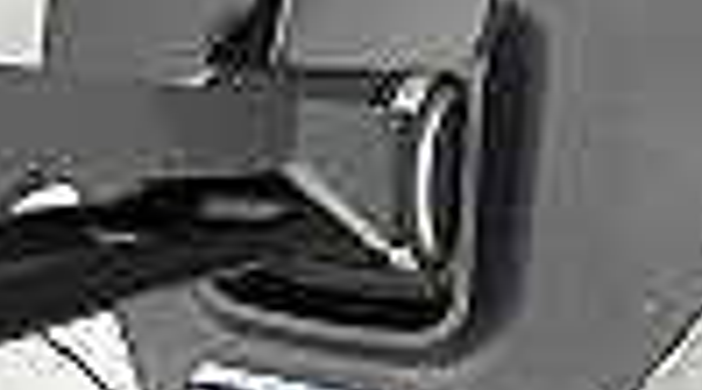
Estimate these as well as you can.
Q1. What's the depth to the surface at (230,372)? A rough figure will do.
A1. 0.49m

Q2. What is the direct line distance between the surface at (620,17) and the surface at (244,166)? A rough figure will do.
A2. 0.25m

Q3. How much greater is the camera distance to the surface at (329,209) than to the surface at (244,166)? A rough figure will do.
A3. 0.06m

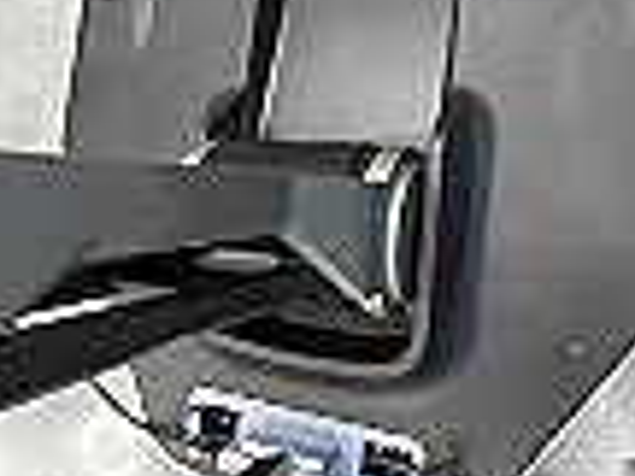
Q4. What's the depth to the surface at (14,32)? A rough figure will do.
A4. 1.06m

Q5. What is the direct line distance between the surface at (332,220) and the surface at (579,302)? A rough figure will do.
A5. 0.19m

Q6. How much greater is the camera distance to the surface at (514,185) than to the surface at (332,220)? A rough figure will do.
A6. 0.07m

